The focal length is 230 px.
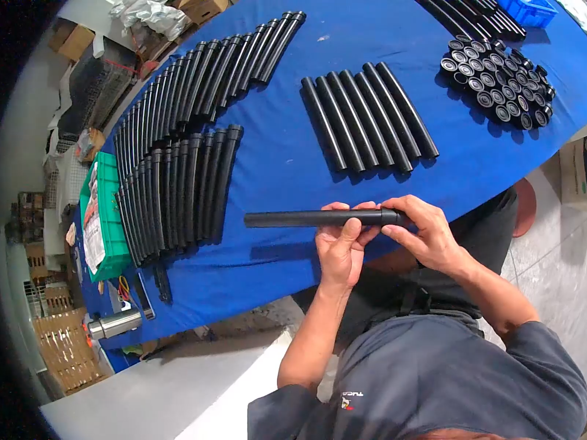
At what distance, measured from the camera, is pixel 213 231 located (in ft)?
1.569

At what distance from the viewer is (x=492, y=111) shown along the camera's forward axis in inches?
10.46

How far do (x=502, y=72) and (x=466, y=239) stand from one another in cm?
37.8

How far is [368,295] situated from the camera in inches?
17.19

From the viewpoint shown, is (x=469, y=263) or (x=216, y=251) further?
(x=216, y=251)

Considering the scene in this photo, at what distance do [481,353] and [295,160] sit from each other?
18.46 inches

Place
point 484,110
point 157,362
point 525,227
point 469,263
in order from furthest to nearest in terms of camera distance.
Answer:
point 157,362 > point 525,227 > point 484,110 > point 469,263

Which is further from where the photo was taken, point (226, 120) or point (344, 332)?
point (226, 120)

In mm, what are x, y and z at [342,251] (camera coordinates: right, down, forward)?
(69, 45, 316)

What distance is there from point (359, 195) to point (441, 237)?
167mm

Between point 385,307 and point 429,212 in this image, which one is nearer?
point 429,212

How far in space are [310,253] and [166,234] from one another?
14.21 inches

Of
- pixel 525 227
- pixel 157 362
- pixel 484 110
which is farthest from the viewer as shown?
pixel 157 362

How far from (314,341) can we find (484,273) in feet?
0.980

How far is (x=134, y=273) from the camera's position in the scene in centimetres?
62.2

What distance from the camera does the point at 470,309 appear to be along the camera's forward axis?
34.4cm

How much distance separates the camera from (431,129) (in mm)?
320

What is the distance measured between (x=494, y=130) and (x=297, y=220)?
1.361 ft

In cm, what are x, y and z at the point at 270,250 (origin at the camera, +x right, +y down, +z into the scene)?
(-4.7, 5.9, 43.9)

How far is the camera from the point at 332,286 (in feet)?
1.085

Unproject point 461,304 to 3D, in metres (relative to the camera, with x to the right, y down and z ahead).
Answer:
(0.349, 0.183, 0.354)

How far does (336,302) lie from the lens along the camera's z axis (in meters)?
0.337

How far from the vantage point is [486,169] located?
28.9 cm
